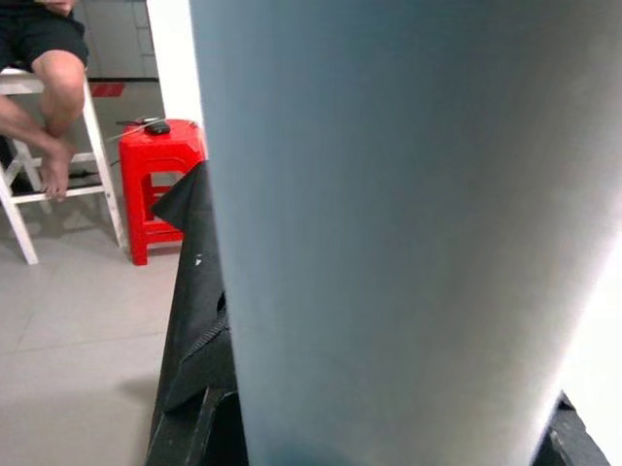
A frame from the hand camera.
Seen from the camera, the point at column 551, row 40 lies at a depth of 3.6 cm.
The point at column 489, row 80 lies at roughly 3.7 cm from the camera.
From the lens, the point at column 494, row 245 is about 4.2 cm away.
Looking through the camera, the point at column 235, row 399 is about 6.5 cm away.
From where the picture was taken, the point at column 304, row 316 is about 5.0 cm away.
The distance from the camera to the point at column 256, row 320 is 5.5 cm.
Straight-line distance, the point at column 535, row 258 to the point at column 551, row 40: 2.2 cm.
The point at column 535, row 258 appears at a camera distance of 4.4 cm.
